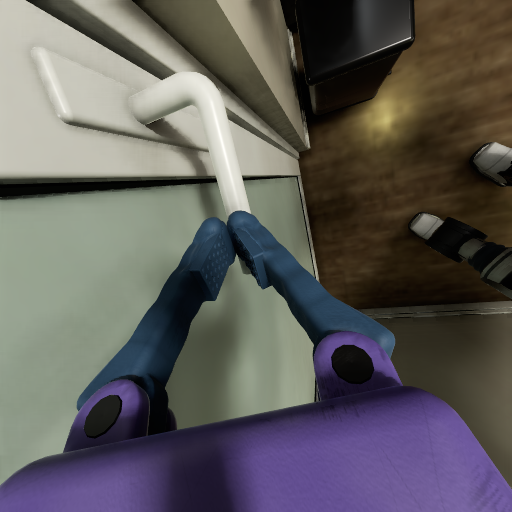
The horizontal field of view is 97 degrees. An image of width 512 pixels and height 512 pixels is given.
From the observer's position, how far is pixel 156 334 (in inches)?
3.07

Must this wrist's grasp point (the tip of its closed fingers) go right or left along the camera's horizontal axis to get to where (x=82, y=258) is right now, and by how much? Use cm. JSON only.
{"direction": "left", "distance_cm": 7.3}

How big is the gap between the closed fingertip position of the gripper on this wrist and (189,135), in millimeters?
115

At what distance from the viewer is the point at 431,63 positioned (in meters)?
0.890

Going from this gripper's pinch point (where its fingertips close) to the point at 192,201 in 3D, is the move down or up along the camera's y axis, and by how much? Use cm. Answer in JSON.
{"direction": "up", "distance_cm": 3.9}

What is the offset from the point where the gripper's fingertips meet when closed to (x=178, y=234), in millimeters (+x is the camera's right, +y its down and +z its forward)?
(-50, -5, 52)

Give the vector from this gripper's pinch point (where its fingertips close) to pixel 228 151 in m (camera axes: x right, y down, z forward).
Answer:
(-0.001, -0.047, -0.006)

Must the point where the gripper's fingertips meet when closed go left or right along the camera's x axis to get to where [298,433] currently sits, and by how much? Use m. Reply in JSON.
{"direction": "right", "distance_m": 0.022}

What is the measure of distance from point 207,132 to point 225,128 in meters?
0.010

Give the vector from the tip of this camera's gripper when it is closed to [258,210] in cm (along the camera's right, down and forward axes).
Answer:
(1.9, -7.0, 27.4)

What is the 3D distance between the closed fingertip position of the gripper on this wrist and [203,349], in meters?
0.118

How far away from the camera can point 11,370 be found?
0.275 feet

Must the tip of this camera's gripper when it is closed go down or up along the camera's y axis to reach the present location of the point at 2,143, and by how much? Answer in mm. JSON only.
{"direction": "up", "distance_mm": 28}

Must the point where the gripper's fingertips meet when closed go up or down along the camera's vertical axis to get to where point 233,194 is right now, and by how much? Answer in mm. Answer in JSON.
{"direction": "up", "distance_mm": 24}

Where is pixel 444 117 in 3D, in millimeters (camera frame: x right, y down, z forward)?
(787, -578, 932)

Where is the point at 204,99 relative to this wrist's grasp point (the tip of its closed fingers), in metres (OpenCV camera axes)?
(-0.013, -0.071, -0.014)

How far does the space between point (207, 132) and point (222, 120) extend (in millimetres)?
11

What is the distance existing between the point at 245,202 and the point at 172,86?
7.4 centimetres

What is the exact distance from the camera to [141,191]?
0.510 feet

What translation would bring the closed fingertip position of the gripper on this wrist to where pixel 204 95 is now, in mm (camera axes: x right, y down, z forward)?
(-13, -73, -14)
